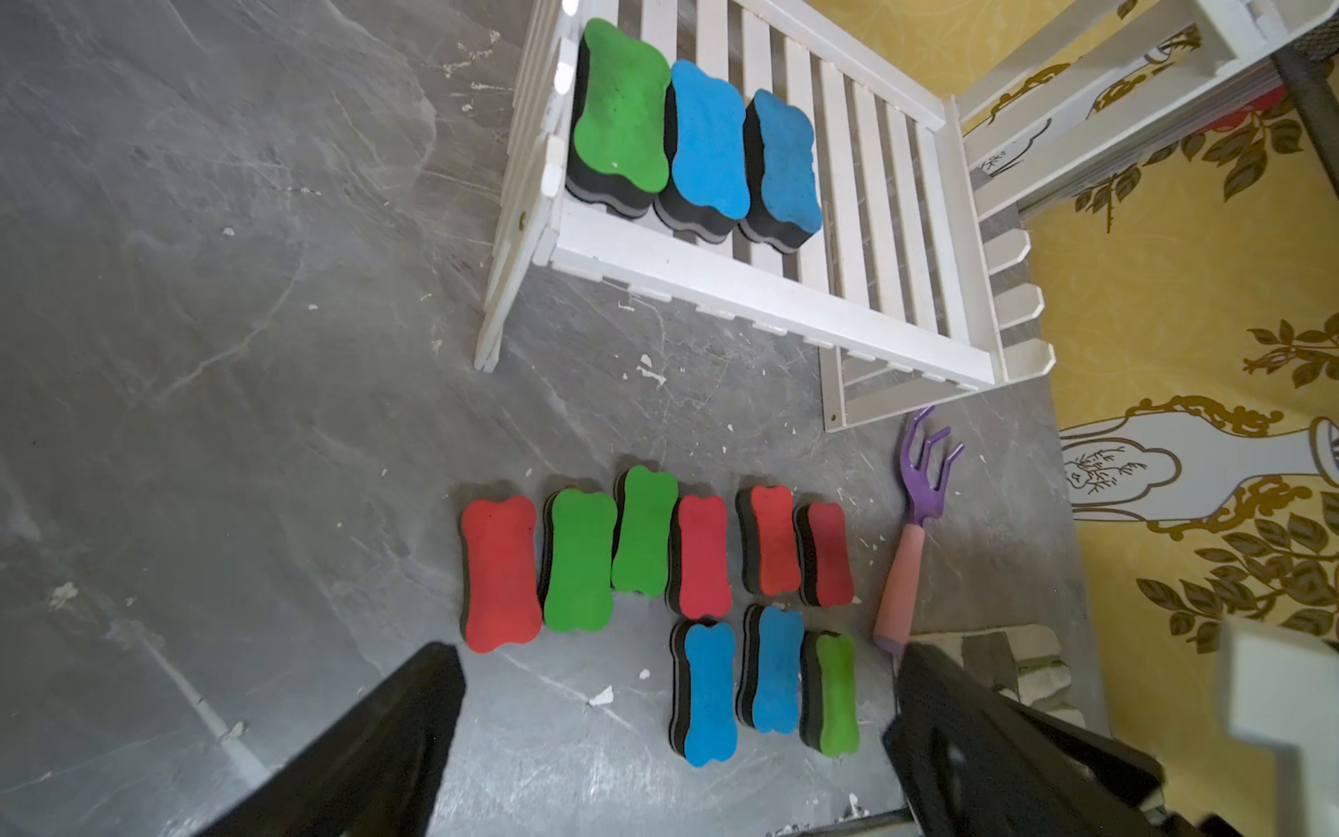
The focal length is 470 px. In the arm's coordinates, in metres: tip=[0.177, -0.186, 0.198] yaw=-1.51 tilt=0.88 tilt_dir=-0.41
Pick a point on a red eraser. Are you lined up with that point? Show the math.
Red eraser: at (504, 617)
Spot straight below the gripper: (510, 602)
Error right in the picture ≈ -0.001 m
Error up in the picture ≈ -0.007 m
Picture right, in the arm's axes = (cos(yaw), sin(yaw)) = (cos(-1.51), sin(-1.51)) = (0.061, -0.998)
Picture up, in the arm's axes = (-sin(yaw), cos(yaw)) = (0.998, 0.061)
Move = error right × picture right + error up × picture up = -0.001 × (0.061, -0.998) + (-0.007) × (0.998, 0.061) = (-0.007, 0.001) m
Goal = tip + move = (0.177, -0.186) + (-0.007, 0.001) = (0.170, -0.185) m
Length of the move = √((-0.007)² + 0.001²) = 0.007 m
Lined up (within 0.02 m)? 0.007 < 0.02, so yes
